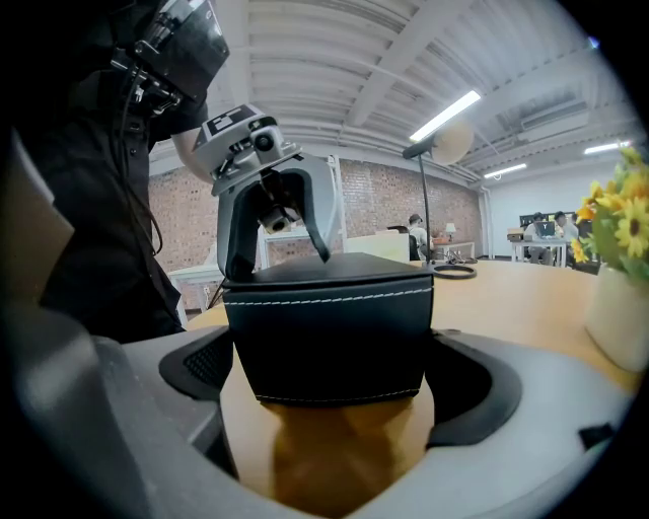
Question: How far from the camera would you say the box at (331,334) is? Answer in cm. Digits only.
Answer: 7.5

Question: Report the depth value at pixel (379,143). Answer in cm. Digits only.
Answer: 212.9

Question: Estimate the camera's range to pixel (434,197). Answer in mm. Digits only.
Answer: 2960

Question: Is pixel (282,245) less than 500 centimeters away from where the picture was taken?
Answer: Yep.

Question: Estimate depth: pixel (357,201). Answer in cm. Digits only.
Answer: 245.0

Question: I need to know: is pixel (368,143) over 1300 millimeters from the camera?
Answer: Yep.

